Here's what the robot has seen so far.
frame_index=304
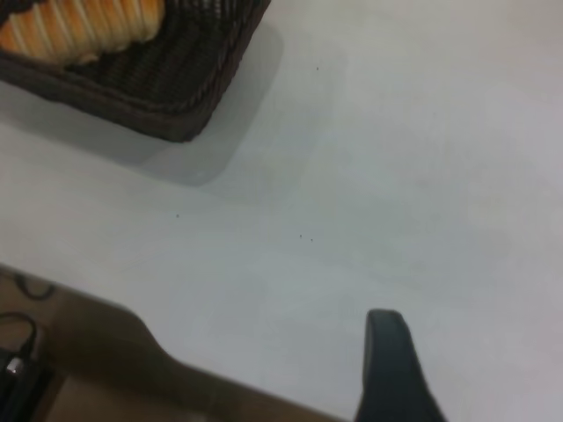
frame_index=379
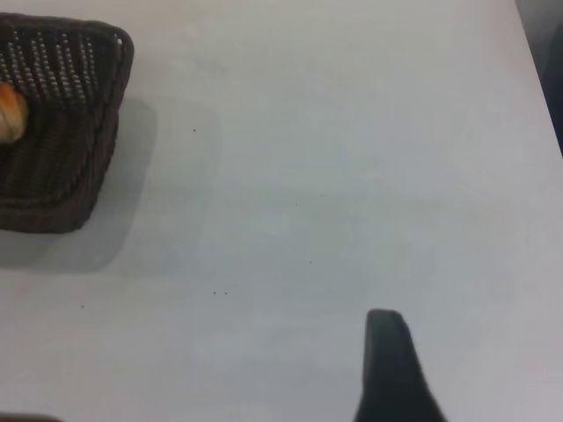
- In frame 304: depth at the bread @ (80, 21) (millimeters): 474
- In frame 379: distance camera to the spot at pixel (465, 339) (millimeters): 442
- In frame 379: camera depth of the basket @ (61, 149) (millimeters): 508
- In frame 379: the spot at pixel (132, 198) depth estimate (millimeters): 498
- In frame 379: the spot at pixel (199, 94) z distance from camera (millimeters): 566
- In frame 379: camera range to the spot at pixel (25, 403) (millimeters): 405
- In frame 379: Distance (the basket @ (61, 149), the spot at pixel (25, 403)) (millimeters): 228
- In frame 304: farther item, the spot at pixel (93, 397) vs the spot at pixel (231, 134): spot at pixel (93, 397)
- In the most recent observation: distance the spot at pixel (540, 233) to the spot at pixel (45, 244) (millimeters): 444
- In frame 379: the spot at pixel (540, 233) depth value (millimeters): 495
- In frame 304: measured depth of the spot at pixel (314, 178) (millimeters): 474
